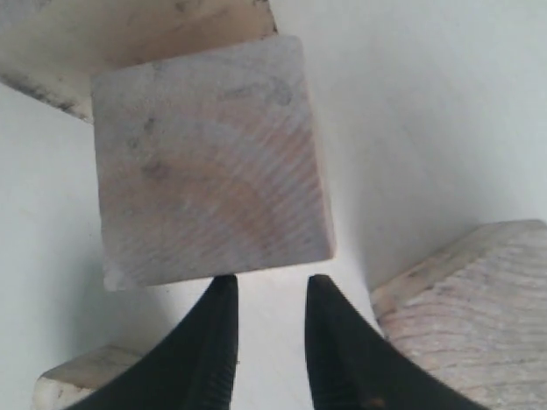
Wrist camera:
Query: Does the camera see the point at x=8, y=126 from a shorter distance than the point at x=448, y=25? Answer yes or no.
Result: no
